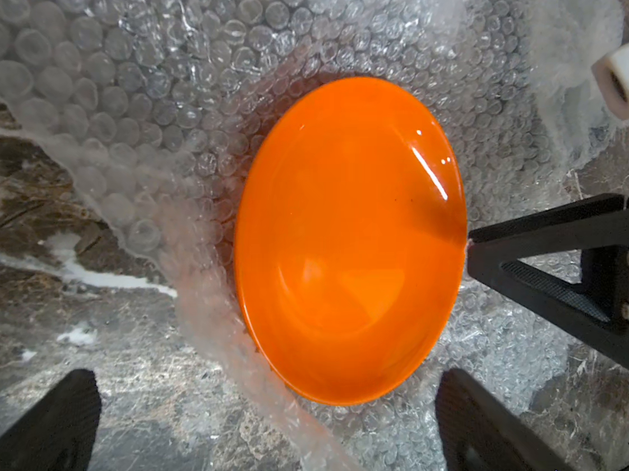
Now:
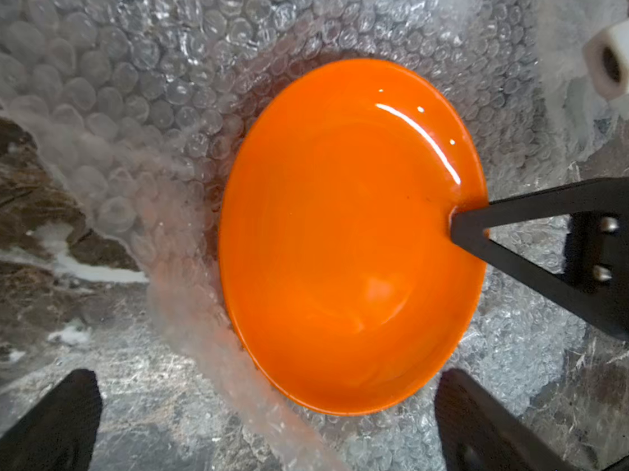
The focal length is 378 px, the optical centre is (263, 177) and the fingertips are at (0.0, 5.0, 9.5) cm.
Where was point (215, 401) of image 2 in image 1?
[213, 400]
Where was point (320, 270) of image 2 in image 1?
[325, 277]
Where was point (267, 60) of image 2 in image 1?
[269, 82]
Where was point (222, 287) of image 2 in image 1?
[237, 294]
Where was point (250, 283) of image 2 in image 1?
[262, 290]
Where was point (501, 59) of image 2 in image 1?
[496, 68]
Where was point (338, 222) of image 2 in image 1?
[341, 232]
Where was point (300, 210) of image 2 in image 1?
[304, 222]
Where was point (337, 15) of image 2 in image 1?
[334, 37]
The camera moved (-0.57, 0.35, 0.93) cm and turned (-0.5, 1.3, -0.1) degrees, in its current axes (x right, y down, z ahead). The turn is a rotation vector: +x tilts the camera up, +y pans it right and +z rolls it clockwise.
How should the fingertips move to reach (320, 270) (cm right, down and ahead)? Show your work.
In image 1: (325, 277)
Lens distortion: small
With the camera's turn undone = (325, 277) rotated by (0.5, -1.3, 0.1) degrees = (316, 273)
Parallax in x = 316 - 320 = -4 px, too small to triangulate
Depth by eye ≈ 17.6 cm
Right of the camera ≈ 2.7 cm
Down from the camera ≈ 4.1 cm
From the fingertips = (right, down, depth) - fingertips = (2.7, 4.1, 17.6) - (0.0, 5.0, 9.5) = (2.7, -0.9, 8.1) cm
If I closed now, would that point be between the fingertips? no
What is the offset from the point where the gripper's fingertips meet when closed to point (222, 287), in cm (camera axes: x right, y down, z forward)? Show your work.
In image 1: (237, 294)
Lens distortion: small
With the camera's turn undone = (237, 294) rotated by (0.5, -1.3, 0.1) degrees = (228, 291)
Parallax in x = 228 - 222 = 6 px, too small to triangulate
Depth by eye ≈ 14.8 cm
Right of the camera ≈ -1.6 cm
Down from the camera ≈ 4.0 cm
From the fingertips = (right, down, depth) - fingertips = (-1.6, 4.0, 14.8) - (0.0, 5.0, 9.5) = (-1.6, -1.0, 5.3) cm
If I closed now, would that point be between the fingertips? no
